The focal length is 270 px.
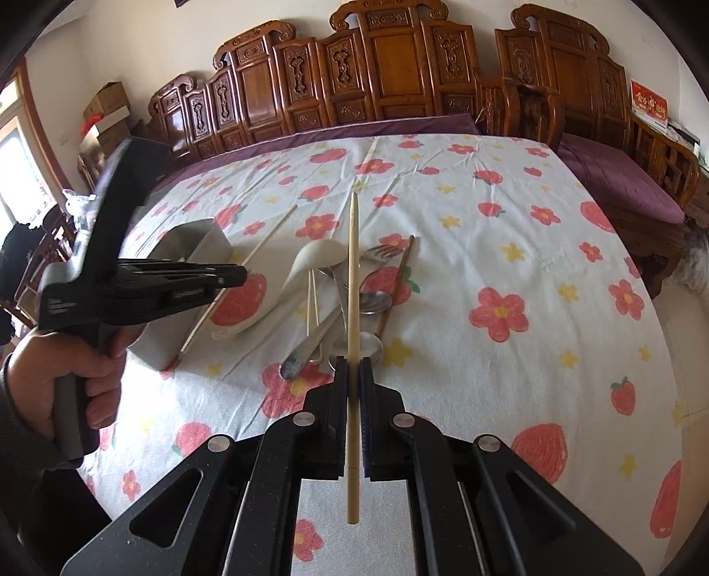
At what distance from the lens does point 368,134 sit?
88.3cm

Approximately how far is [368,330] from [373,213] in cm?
17.6

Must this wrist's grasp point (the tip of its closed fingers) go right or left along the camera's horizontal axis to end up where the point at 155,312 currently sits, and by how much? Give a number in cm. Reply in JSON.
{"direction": "left", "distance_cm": 10.5}

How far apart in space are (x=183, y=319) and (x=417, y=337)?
0.816ft

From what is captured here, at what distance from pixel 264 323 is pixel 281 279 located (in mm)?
58

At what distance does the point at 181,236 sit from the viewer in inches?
14.15

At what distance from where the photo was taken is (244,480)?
0.206ft

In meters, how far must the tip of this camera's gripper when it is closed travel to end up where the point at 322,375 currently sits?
0.09

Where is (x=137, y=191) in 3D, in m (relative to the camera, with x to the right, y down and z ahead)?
(-0.112, -0.056, 0.100)

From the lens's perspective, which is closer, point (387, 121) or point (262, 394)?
point (262, 394)

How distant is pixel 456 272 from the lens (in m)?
0.25

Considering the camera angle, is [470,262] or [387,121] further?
[387,121]

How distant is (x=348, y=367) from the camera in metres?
0.12

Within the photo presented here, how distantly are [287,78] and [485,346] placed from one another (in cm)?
140.1

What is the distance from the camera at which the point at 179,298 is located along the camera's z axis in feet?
0.43

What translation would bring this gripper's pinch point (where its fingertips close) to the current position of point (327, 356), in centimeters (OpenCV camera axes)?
(-2.2, 1.1, 9.4)

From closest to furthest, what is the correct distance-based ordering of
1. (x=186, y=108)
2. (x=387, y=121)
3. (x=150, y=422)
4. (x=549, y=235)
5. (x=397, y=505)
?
(x=397, y=505) < (x=150, y=422) < (x=549, y=235) < (x=387, y=121) < (x=186, y=108)

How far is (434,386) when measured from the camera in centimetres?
18.8

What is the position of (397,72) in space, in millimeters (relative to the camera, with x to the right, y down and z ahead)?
(189, -961, 850)

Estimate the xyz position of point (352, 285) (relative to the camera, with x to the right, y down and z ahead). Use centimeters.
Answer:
(0.0, -0.8, 14.7)

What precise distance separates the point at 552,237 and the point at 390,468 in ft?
1.04

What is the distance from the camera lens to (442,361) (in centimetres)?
19.9

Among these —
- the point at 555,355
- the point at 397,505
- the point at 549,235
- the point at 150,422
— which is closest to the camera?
the point at 397,505

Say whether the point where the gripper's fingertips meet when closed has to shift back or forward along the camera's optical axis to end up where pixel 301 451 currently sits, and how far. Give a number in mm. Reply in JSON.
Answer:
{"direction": "back", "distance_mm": 59}

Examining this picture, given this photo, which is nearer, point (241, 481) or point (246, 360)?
point (241, 481)

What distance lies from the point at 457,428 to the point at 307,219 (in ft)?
1.02

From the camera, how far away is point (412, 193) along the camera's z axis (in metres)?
0.35
